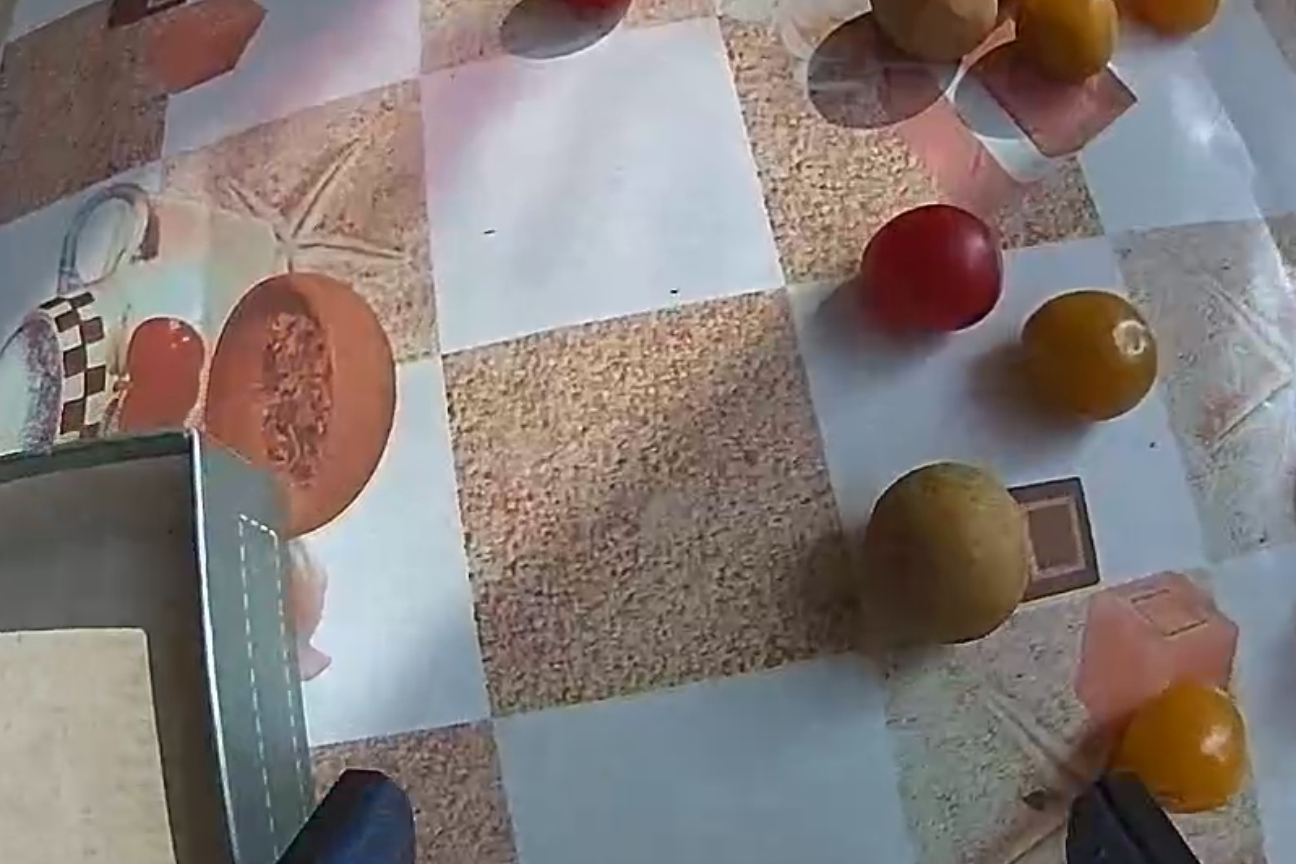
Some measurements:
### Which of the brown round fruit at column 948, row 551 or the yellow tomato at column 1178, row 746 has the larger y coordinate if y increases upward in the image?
The brown round fruit.

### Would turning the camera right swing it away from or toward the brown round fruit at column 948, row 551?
Toward.

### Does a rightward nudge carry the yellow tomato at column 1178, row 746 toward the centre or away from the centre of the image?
Away from the centre.

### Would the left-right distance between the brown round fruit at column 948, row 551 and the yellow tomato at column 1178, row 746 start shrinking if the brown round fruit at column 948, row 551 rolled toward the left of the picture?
No.

